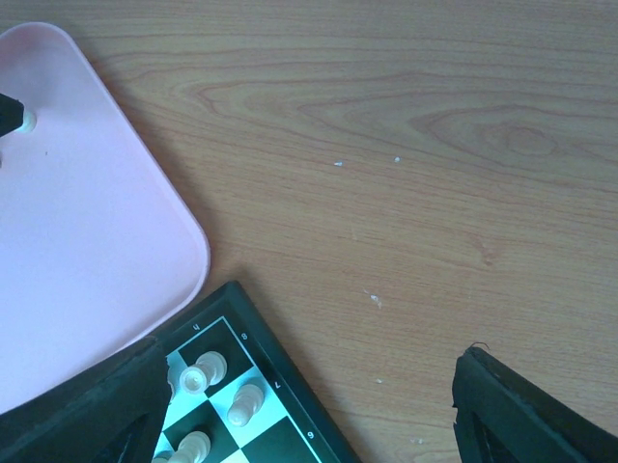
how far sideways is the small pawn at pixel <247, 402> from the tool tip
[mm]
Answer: Something like 33 mm to the left.
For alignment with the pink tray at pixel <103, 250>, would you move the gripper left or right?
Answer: From what I can see, left.
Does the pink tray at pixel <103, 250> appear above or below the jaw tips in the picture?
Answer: The pink tray at pixel <103, 250> appears above the jaw tips in the picture.
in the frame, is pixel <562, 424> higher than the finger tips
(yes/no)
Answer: No.
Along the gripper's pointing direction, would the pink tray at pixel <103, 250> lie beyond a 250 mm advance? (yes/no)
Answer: no
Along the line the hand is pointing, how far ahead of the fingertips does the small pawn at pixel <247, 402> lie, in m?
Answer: Looks like 0.062 m.
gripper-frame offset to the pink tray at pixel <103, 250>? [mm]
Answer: Go 134 mm to the left, 43 mm down and 135 mm forward.
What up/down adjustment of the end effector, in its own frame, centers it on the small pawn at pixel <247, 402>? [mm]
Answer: Move 89 mm down.
